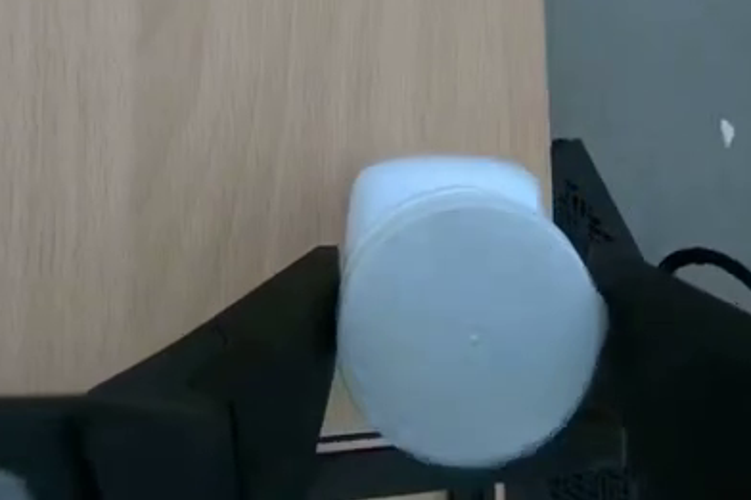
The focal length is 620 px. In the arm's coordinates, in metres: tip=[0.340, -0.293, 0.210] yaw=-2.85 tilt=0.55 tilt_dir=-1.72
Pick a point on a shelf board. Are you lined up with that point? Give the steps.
Shelf board: pixel (75, 45)
Going straight down, the gripper lands at: (463, 268)
Error right in the image ~ -0.083 m
Error up in the image ~ 0.056 m
Image right, in the arm's axes = (cos(yaw), sin(yaw)) = (cos(-2.85), sin(-2.85)) = (-0.958, -0.287)
Image up, in the arm's axes = (-sin(yaw), cos(yaw)) = (0.287, -0.958)
Move = error right * image right + error up * image up = -0.083 * (-0.958, -0.287) + 0.056 * (0.287, -0.958) = (0.096, -0.030) m
Goal = tip + move = (0.340, -0.293) + (0.096, -0.030) = (0.436, -0.323) m
Distance to move = sqrt(0.096**2 + (-0.030)**2) = 0.101 m
Lined up (within 0.02 m)? 0.101 >= 0.02, so no
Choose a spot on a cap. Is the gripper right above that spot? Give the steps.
Cap: pixel (363, 274)
Going straight down, the gripper lands at: (463, 268)
Error right in the image ~ -0.022 m
Error up in the image ~ -0.001 m
Image right, in the arm's axes = (cos(yaw), sin(yaw)) = (cos(-2.85), sin(-2.85)) = (-0.958, -0.287)
Image up, in the arm's axes = (-sin(yaw), cos(yaw)) = (0.287, -0.958)
Move = error right * image right + error up * image up = -0.022 * (-0.958, -0.287) + (-0.001) * (0.287, -0.958) = (0.021, 0.007) m
Goal = tip + move = (0.340, -0.293) + (0.021, 0.007) = (0.361, -0.286) m
Distance to move = sqrt(0.021**2 + 0.007**2) = 0.022 m
Lined up (within 0.02 m)? 0.022 >= 0.02, so no
